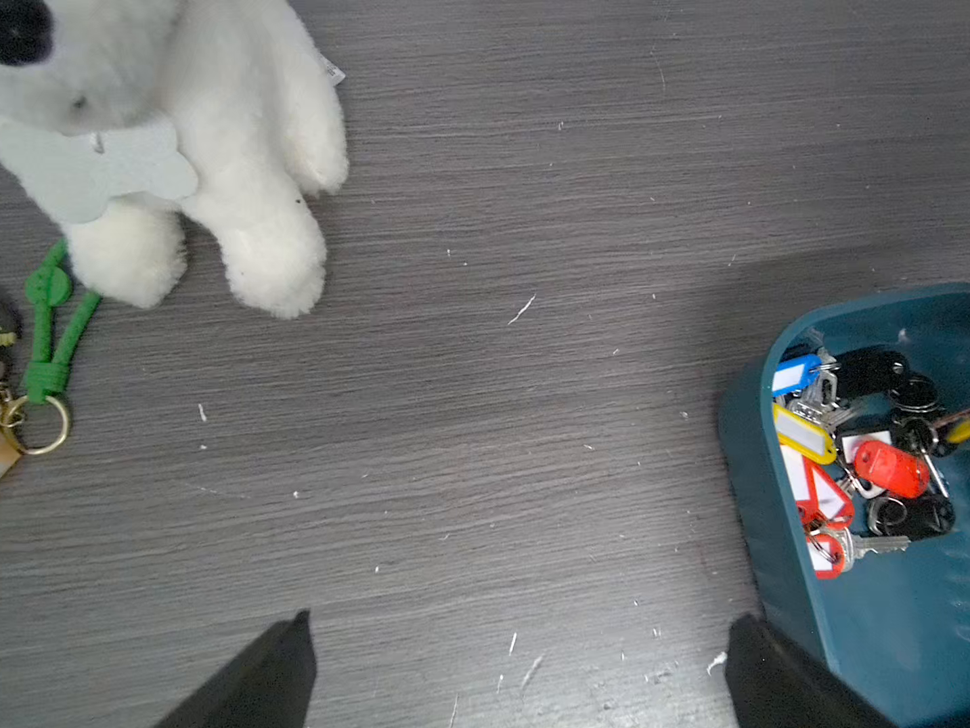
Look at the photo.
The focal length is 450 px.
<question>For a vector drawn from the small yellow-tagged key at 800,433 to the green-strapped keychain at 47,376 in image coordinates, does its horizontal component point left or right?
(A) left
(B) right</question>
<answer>A</answer>
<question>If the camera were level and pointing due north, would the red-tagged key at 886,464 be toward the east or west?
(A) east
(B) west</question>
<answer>A</answer>
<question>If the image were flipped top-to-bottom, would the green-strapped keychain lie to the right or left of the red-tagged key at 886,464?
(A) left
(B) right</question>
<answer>A</answer>
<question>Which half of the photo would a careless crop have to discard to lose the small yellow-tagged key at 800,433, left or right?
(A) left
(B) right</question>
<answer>B</answer>
